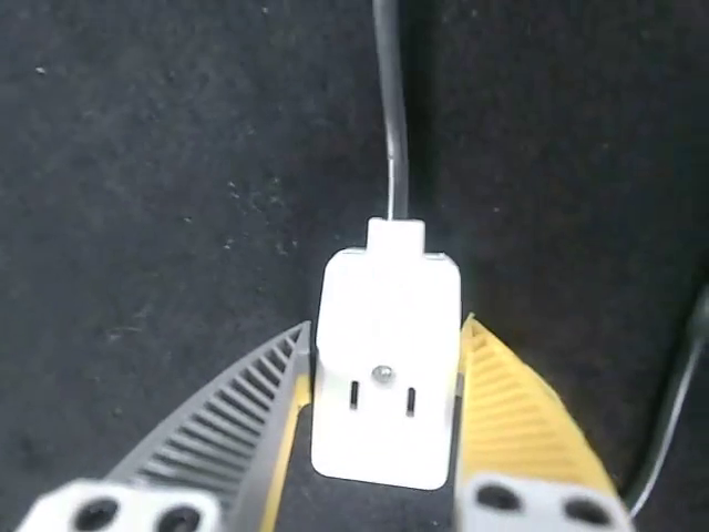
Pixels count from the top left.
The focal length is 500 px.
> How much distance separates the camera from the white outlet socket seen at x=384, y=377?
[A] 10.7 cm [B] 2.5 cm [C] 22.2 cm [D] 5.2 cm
A
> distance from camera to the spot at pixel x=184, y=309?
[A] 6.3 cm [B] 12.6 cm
B
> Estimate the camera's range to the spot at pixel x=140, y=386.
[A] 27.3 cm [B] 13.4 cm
B
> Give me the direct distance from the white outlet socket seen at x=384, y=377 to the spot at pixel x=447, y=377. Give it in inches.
0.5 in
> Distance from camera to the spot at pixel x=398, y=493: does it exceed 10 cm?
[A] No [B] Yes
B
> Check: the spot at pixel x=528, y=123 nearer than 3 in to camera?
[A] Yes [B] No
B
